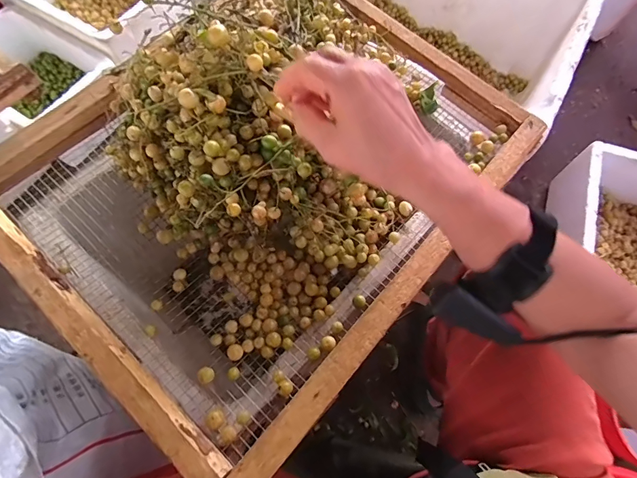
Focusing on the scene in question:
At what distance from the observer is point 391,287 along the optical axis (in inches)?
16.14

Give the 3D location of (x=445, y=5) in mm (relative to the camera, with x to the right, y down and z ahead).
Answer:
(322, -589, 942)

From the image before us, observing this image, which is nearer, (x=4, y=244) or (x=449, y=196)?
(x=449, y=196)

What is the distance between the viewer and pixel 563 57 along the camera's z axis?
65.9 cm

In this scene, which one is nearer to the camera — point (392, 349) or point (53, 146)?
point (53, 146)

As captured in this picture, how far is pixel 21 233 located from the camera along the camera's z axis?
1.481 feet

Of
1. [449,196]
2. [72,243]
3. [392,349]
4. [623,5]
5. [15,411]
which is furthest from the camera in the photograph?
[623,5]

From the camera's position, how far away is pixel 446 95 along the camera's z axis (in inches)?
22.19

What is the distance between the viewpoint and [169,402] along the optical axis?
0.370 metres

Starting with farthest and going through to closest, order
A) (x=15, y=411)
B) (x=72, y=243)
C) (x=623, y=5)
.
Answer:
(x=623, y=5), (x=72, y=243), (x=15, y=411)

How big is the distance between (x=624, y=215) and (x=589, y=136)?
0.793 feet

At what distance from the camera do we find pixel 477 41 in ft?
3.165

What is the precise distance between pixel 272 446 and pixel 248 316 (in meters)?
0.129

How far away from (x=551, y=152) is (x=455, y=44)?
1.249ft

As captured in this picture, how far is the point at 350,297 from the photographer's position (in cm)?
43.5

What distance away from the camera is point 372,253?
45.0cm

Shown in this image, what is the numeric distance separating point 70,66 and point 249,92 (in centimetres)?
85.2

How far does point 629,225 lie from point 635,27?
748 mm

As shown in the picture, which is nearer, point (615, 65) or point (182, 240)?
point (182, 240)

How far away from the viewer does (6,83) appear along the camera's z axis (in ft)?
2.121

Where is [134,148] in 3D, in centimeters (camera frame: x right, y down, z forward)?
(-18.7, -9.3, 40.7)

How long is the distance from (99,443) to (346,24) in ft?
1.919

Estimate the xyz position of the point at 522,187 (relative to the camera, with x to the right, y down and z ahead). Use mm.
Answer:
(502, -127, 902)
